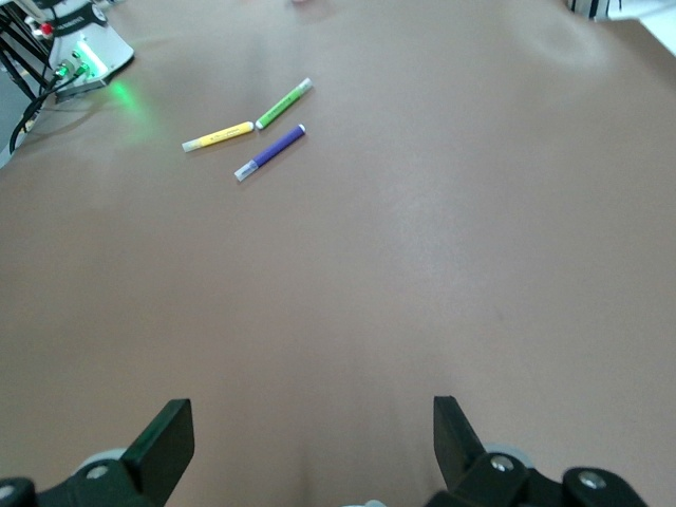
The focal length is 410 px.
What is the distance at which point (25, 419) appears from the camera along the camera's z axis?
0.462 m

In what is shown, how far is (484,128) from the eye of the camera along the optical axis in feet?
1.750

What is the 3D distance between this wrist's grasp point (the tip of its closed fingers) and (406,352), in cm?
23.2

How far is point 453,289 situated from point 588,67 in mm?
390

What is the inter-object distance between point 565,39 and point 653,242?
0.380 m

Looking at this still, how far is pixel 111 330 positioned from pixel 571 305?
517 mm

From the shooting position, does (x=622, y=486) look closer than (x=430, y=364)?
Yes

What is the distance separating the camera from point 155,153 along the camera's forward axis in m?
0.743

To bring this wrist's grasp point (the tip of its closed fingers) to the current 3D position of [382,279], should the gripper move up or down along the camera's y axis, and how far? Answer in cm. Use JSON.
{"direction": "up", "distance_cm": 3.4}

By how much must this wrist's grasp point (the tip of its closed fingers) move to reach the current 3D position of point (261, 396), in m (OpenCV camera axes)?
(-0.066, 0.078, 0.233)

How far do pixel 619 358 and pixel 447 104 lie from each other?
0.403 meters

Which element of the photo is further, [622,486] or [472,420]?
[472,420]

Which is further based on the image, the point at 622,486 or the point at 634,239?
the point at 634,239

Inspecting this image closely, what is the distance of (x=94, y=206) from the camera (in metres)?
0.696

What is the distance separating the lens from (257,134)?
68.2cm

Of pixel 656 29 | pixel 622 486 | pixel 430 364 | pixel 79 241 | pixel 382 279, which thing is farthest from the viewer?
pixel 79 241

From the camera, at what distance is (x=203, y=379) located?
427mm

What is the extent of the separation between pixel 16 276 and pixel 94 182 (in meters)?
0.209

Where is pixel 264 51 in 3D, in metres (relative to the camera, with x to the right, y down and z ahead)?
(-0.164, -0.440, 0.876)

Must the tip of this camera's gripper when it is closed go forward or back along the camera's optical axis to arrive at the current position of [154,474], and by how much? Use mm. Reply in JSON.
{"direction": "back", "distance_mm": 45}

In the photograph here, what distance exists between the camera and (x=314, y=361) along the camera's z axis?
40.4 centimetres

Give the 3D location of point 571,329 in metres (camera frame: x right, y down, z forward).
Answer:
(0.201, 0.064, 0.352)

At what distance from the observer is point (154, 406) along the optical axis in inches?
16.71

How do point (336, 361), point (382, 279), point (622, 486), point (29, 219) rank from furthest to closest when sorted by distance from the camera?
1. point (29, 219)
2. point (382, 279)
3. point (336, 361)
4. point (622, 486)

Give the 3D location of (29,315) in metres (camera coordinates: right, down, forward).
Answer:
(-0.440, 0.085, 0.571)

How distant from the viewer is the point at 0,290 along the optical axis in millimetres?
625

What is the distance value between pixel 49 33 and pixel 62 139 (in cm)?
30.8
